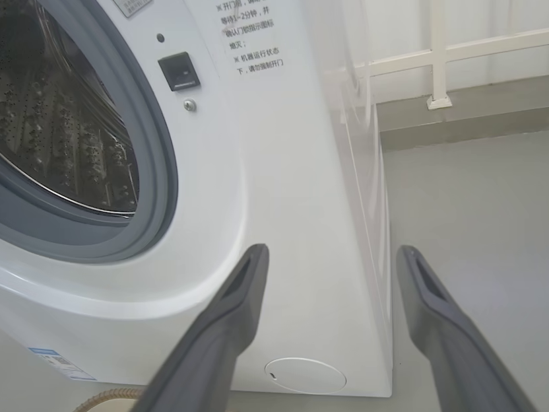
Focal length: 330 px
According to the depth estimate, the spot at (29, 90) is 53.7 cm from the camera.
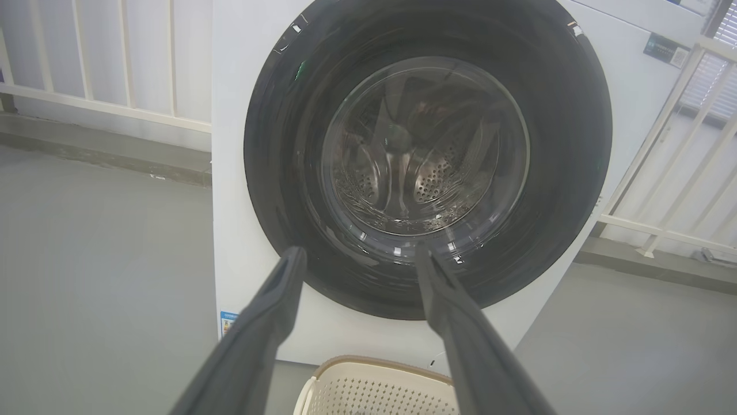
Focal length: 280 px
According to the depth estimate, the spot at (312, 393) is 41.1 cm from the camera.
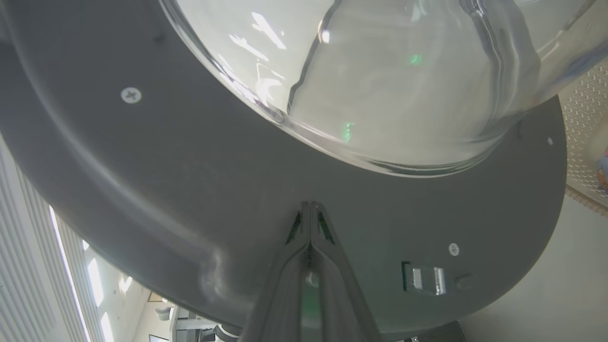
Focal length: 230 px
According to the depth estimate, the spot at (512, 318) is 39.6 cm from the camera.
